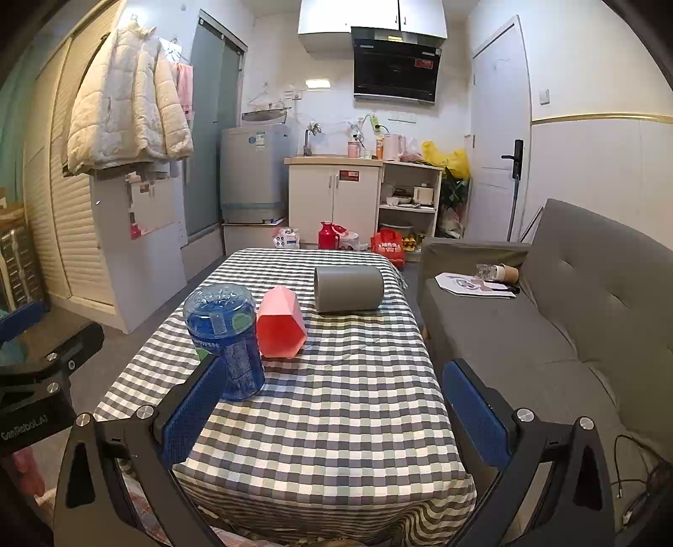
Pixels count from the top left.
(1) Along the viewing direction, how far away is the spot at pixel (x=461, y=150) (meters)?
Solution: 1.727 meters
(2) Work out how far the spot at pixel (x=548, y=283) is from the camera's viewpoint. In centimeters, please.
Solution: 77.4 centimeters
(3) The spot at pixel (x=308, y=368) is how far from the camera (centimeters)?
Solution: 28.7 centimeters
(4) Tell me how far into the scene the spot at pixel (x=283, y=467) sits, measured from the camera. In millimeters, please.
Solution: 174 millimeters
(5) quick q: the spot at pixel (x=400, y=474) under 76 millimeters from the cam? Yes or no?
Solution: no
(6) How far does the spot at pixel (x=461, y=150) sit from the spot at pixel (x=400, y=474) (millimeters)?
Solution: 2204 millimeters
